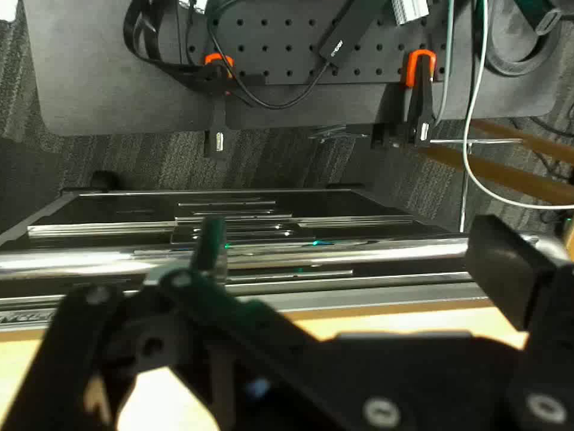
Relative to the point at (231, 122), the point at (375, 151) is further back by 0.844 m.
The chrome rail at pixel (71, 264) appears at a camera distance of 0.357 m.
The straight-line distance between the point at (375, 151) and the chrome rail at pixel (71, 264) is 1.085 m.
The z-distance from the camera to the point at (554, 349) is 0.085 m.
